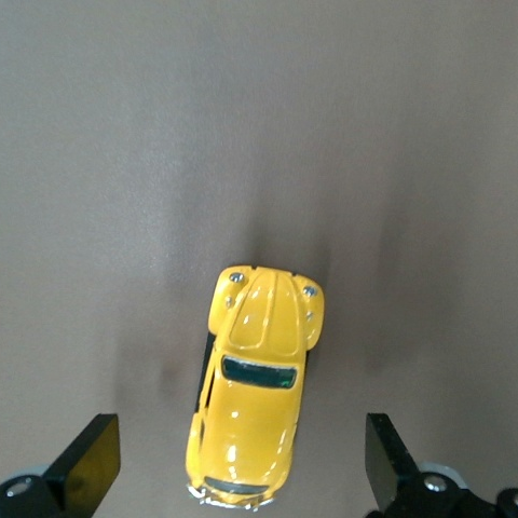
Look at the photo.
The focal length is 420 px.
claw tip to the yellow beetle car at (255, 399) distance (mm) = 10
